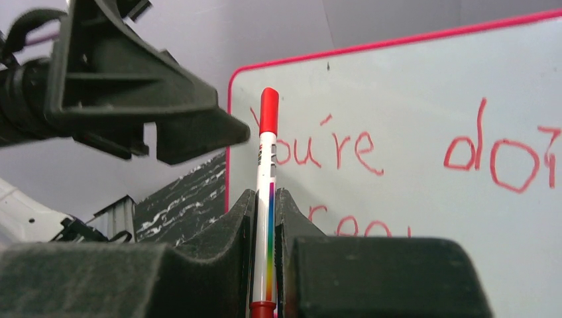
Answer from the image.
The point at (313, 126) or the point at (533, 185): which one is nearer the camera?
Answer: the point at (533, 185)
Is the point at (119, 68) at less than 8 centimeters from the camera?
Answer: no
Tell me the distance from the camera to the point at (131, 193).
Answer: approximately 76.2 centimeters
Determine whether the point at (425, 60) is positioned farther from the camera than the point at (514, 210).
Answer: yes
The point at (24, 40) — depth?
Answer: approximately 20.9 centimeters
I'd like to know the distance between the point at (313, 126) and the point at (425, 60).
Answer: approximately 11.8 centimeters
